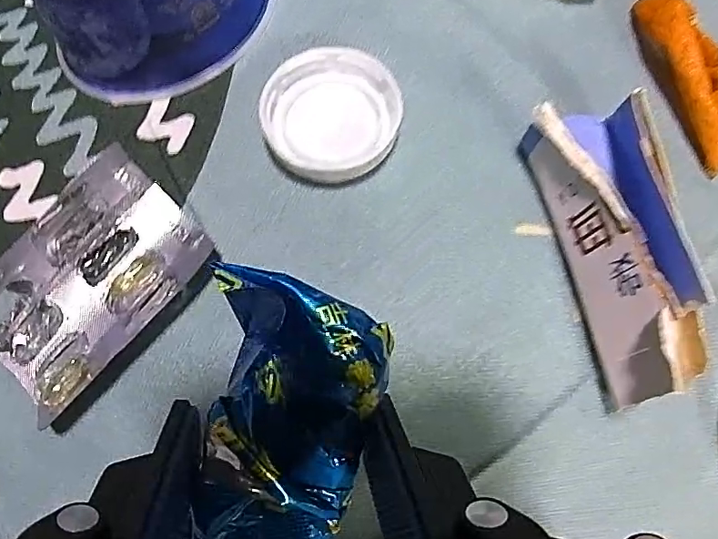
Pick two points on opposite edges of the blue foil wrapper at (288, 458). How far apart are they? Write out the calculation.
Real size ~ 3.1 cm
Edges: (207, 448), (357, 467)
Apparent size = sqrt((357 - 207)**2 + (467 - 448)**2) = 151 px
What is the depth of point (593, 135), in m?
0.14
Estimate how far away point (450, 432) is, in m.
0.14
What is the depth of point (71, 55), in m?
0.17
